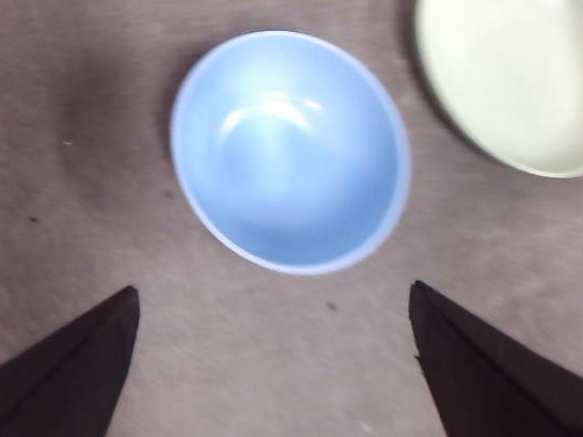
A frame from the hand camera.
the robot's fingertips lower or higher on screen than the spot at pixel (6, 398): higher
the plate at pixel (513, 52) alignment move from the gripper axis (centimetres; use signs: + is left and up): [-19.5, 2.9]
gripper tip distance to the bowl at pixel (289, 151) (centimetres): 19.6
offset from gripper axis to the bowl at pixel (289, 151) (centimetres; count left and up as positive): [-0.8, -2.0]
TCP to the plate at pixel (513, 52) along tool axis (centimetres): 30.9
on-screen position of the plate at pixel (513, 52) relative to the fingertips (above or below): above
